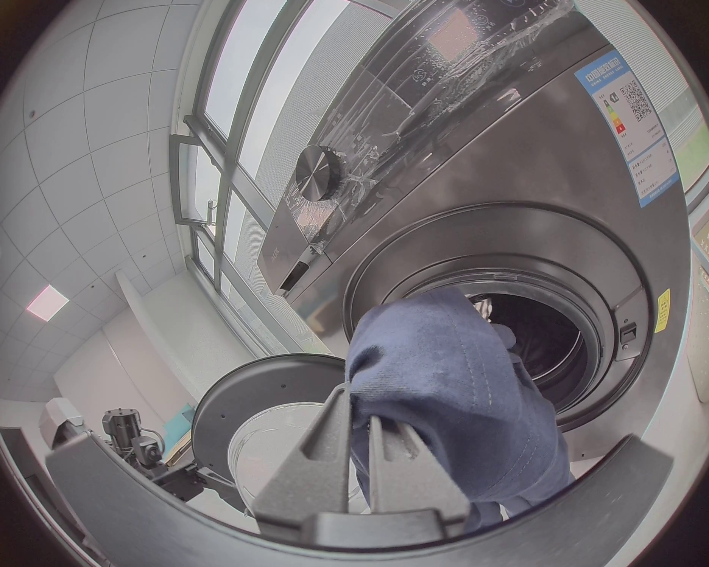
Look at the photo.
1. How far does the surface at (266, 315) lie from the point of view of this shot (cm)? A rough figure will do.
About 254 cm.
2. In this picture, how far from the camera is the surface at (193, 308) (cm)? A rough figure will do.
About 300 cm.
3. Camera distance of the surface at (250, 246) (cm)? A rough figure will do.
About 192 cm.
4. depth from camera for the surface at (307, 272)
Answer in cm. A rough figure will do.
About 31 cm.
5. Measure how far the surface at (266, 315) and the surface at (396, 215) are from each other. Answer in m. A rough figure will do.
About 2.71 m.
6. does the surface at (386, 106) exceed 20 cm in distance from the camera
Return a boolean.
False
